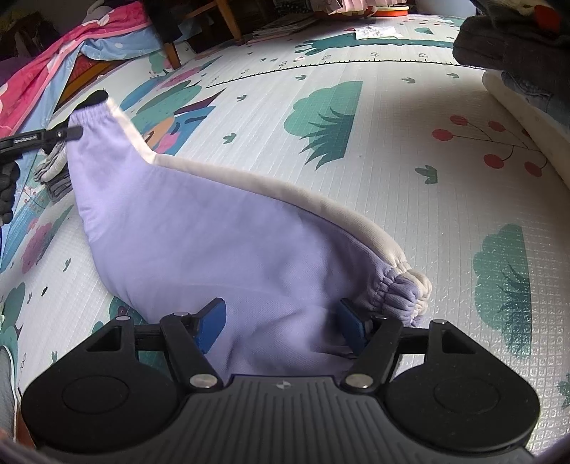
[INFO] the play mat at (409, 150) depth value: 8.9in
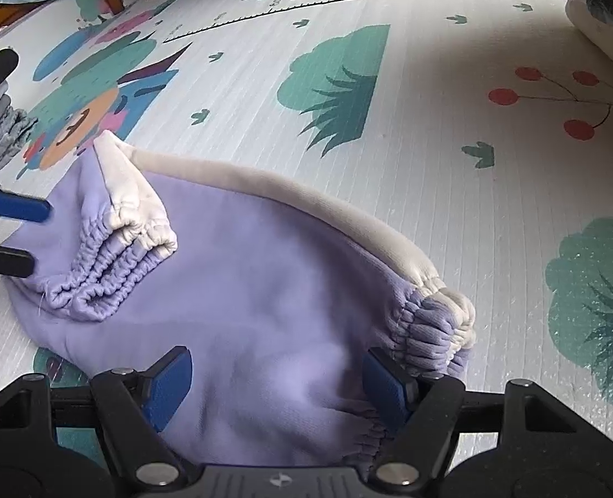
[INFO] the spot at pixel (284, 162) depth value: 11.2in
